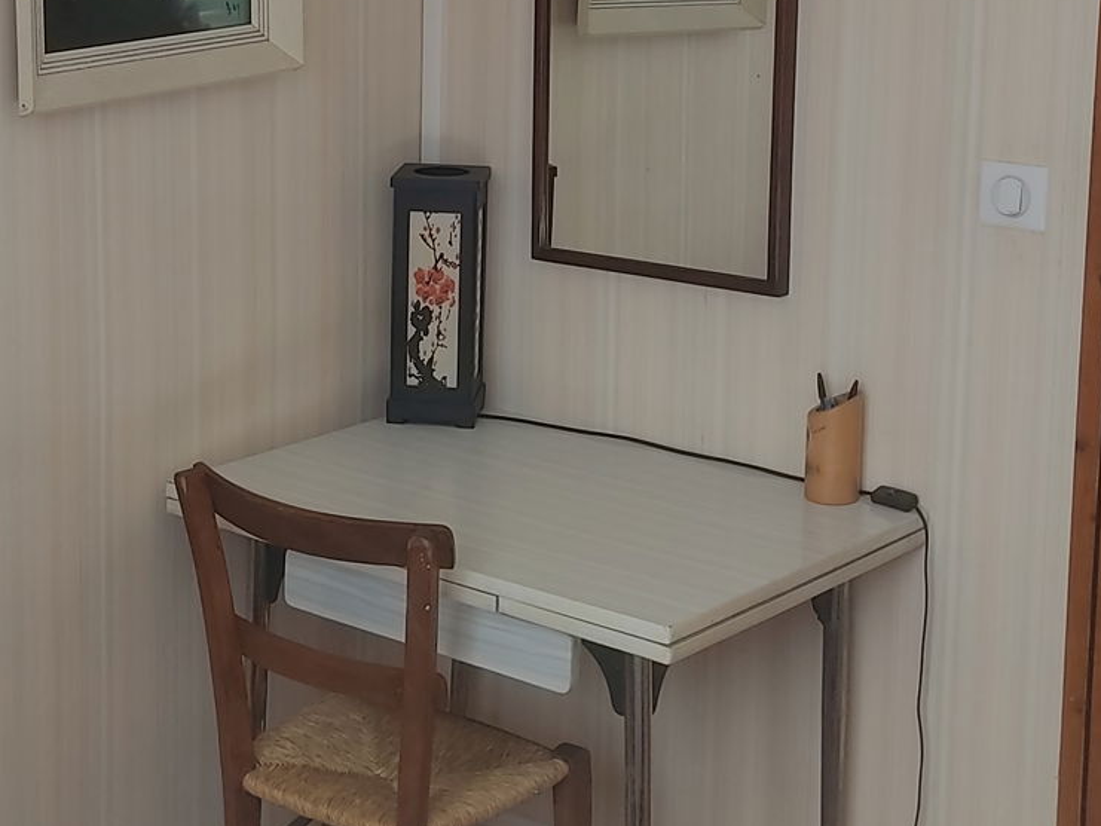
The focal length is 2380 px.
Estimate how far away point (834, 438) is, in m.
3.05
